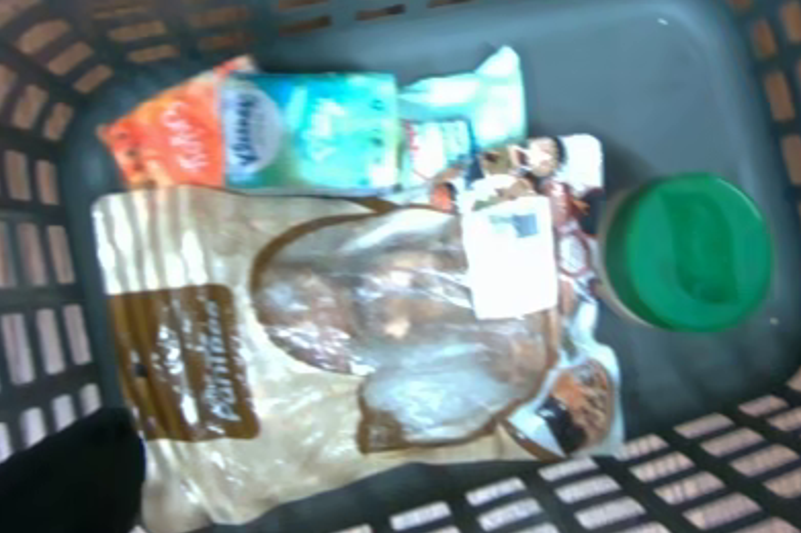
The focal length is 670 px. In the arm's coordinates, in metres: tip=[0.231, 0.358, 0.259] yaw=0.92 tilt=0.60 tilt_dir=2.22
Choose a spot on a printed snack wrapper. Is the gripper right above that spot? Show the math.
Printed snack wrapper: at (316, 365)
Where the gripper would land: (361, 342)
Offset right in the picture ≈ -0.019 m
Offset up in the picture ≈ -0.010 m
Picture right, in the arm's axes = (cos(yaw), sin(yaw)) = (cos(0.92), sin(0.92)) = (0.606, 0.796)
Picture up, in the arm's axes = (-sin(yaw), cos(yaw)) = (-0.796, 0.606)
Move = offset right × picture right + offset up × picture up = -0.019 × (0.606, 0.796) + (-0.010) × (-0.796, 0.606) = (-0.004, -0.021) m
Goal = tip + move = (0.231, 0.358) + (-0.004, -0.021) = (0.227, 0.337) m
Length of the move = √((-0.004)² + (-0.021)²) = 0.021 m
Lined up (within 0.02 m)? 0.021 ≥ 0.02, so no
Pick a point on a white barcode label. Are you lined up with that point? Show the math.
White barcode label: at (509, 228)
Where the gripper would land: (361, 342)
Offset right in the picture ≈ 0.062 m
Offset up in the picture ≈ 0.050 m
Picture right, in the arm's axes = (cos(yaw), sin(yaw)) = (cos(0.92), sin(0.92)) = (0.606, 0.796)
Picture up, in the arm's axes = (-sin(yaw), cos(yaw)) = (-0.796, 0.606)
Move = offset right × picture right + offset up × picture up = 0.062 × (0.606, 0.796) + 0.050 × (-0.796, 0.606) = (-0.002, 0.080) m
Goal = tip + move = (0.231, 0.358) + (-0.002, 0.080) = (0.229, 0.438) m
Length of the move = √((-0.002)² + 0.080²) = 0.080 m
Lined up (within 0.02 m)? 0.080 ≥ 0.02, so no
